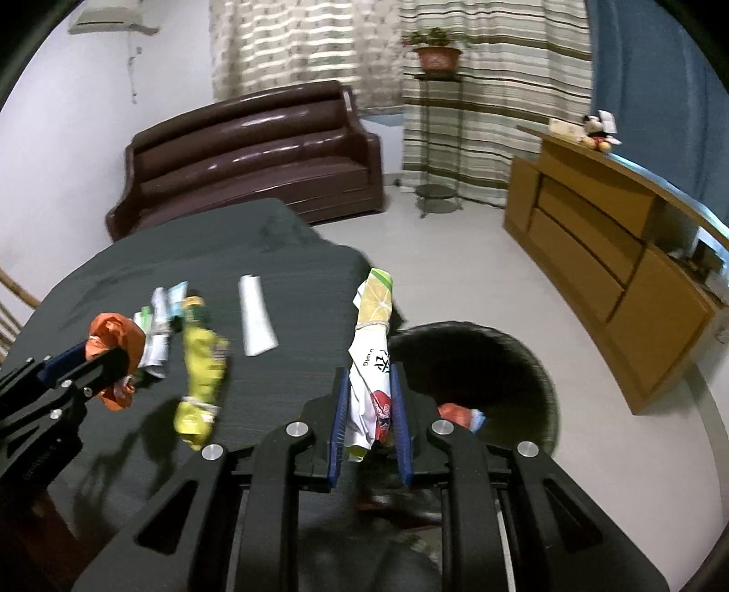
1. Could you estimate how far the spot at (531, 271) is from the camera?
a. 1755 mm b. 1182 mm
b.
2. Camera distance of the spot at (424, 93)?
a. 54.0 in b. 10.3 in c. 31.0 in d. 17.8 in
a.
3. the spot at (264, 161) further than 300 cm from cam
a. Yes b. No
b.
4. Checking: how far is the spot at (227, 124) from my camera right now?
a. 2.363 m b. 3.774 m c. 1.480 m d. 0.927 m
c.
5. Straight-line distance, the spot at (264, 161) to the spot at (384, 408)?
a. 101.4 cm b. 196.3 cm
b.
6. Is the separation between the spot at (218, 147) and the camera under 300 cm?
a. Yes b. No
a.
